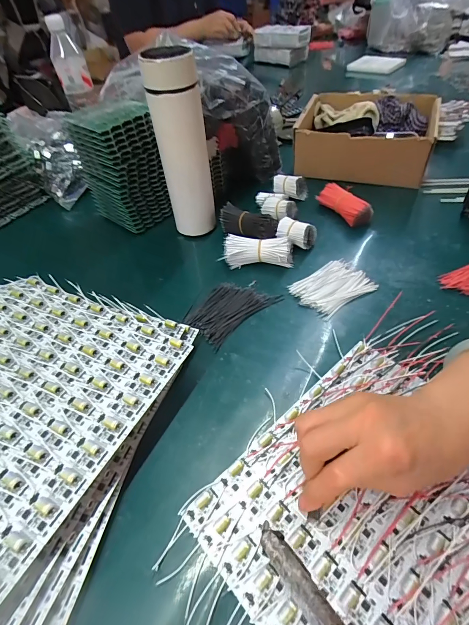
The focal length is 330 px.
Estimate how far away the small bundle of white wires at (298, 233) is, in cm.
47.1
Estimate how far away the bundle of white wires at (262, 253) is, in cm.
45.5
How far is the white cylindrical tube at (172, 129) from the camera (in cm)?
42.5
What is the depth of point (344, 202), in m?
0.493
